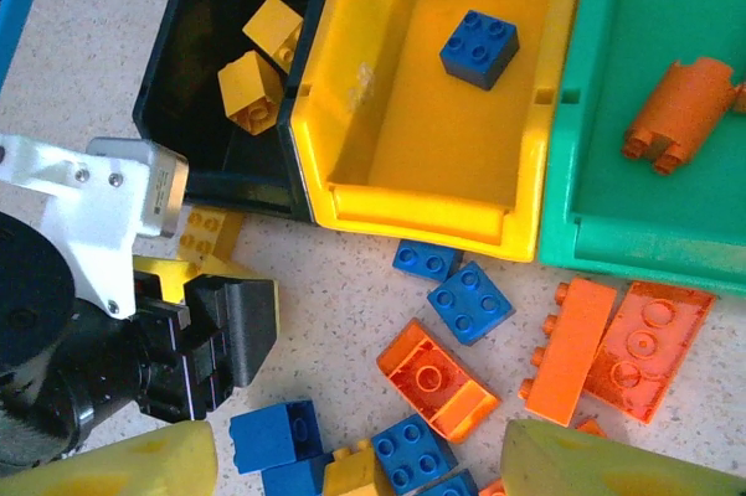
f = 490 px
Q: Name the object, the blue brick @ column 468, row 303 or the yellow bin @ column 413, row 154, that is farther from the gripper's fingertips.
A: The yellow bin
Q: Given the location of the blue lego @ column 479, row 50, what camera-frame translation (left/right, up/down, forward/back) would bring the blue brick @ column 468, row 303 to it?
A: Right 1.2 cm / up 13.8 cm / forward 2.0 cm
